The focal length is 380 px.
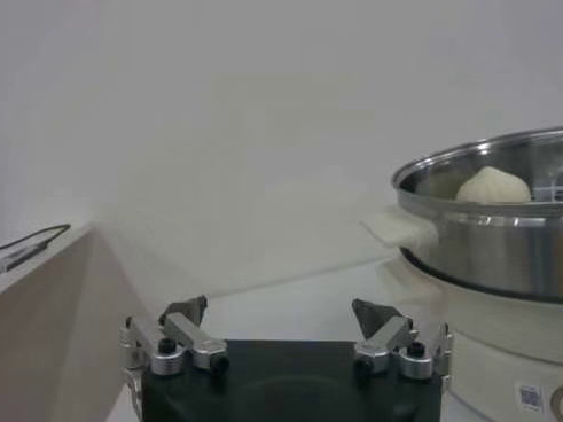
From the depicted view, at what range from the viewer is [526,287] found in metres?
0.272

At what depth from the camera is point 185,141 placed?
0.663m

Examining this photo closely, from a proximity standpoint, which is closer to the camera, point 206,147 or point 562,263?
point 562,263

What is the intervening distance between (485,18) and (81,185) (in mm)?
748

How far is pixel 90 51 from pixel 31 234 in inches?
13.27

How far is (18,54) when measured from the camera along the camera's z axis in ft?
2.021

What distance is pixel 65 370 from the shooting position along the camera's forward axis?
0.769 metres

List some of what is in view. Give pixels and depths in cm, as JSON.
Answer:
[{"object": "small square sticker", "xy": [529, 396], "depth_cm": 30.3}]

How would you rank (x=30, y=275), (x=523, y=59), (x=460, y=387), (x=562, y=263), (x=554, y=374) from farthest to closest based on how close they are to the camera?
1. (x=30, y=275)
2. (x=523, y=59)
3. (x=460, y=387)
4. (x=554, y=374)
5. (x=562, y=263)

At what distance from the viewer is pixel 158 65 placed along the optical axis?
0.630 m

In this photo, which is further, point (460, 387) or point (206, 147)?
point (206, 147)

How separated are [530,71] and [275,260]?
547 mm

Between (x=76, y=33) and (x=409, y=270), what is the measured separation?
63.3 centimetres

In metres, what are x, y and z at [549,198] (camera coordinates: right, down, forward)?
(0.315, -0.014, 0.453)

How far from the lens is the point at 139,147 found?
2.172ft

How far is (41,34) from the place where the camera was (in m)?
0.610

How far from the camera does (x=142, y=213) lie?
27.24 inches

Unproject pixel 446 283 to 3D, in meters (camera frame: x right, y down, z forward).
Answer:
(0.139, 0.061, 0.322)
